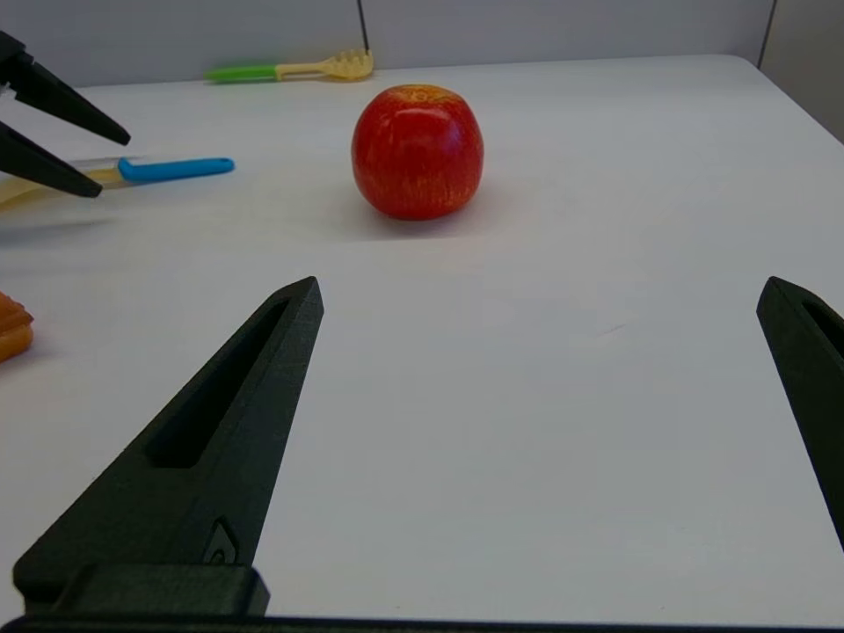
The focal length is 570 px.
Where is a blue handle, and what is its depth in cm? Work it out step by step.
Pixel: (154, 172)
Edge pixels: (119, 170), (230, 170)
Apparent size = 230 - 119 = 111 px
Real size ≈ 7.9 cm
Distance = focal length * real size / apparent size = 570 * 7.9 / 111 = 40.6 cm
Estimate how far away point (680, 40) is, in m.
0.61
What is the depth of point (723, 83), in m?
0.56
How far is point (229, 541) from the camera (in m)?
0.08
